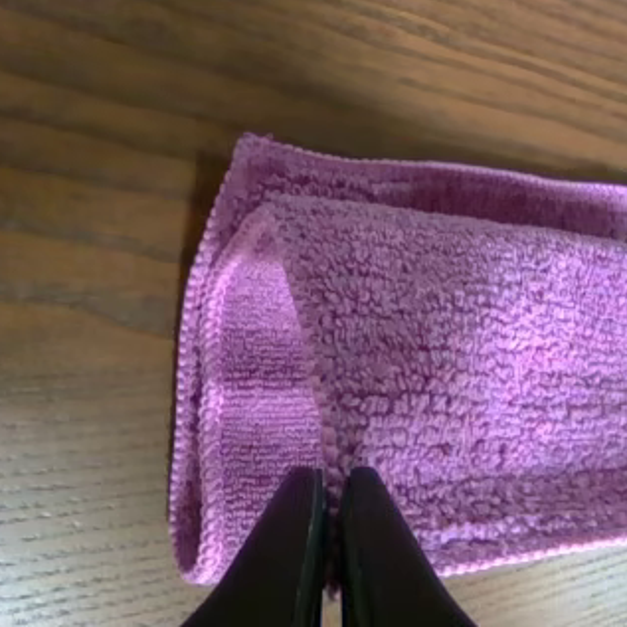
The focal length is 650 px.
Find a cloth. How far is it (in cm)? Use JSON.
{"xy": [556, 347], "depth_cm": 16.9}
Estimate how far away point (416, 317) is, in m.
0.143
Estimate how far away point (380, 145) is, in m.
0.182
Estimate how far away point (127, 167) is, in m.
0.148
